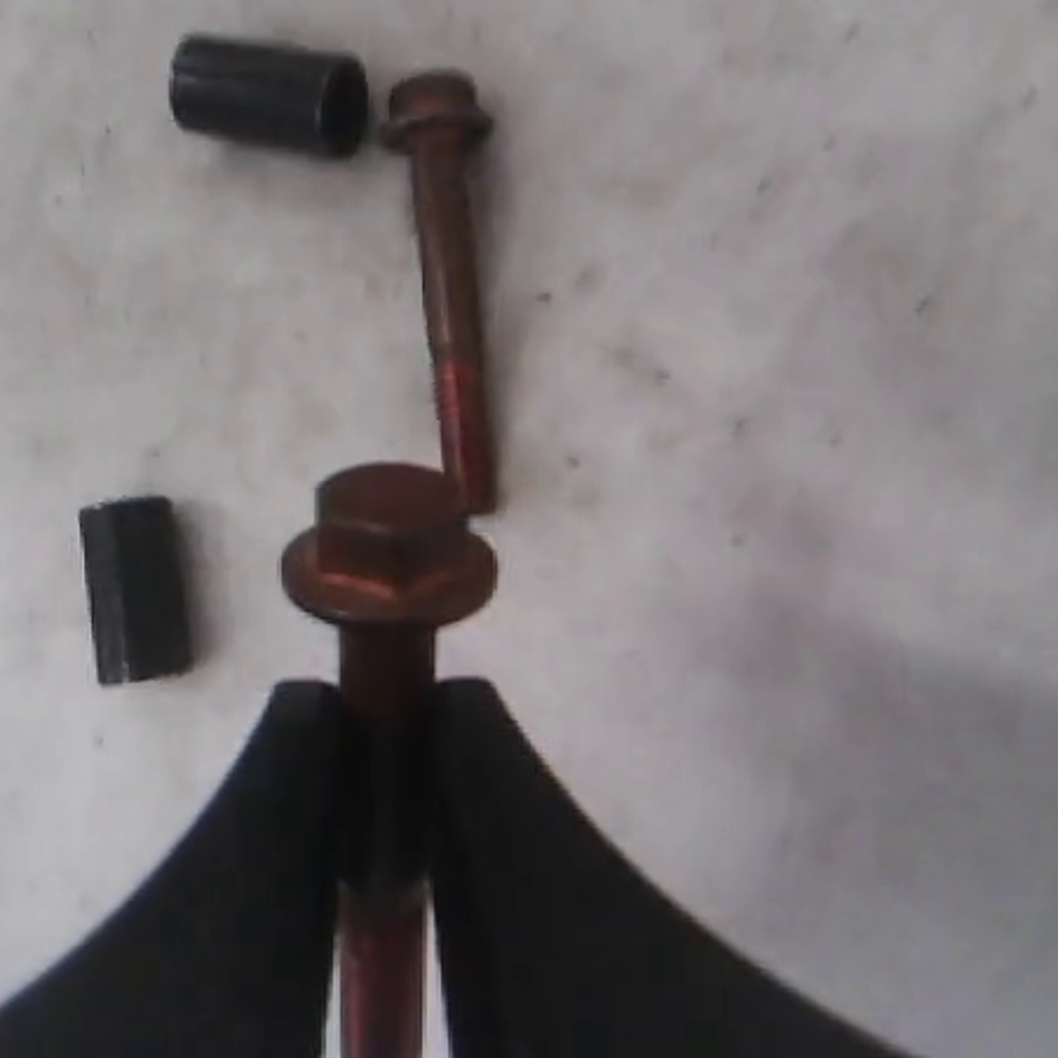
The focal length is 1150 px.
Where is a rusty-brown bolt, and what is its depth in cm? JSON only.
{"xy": [435, 125], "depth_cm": 19.7}
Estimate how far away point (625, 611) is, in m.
0.197
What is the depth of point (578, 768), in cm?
19.9
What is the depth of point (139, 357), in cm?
23.7
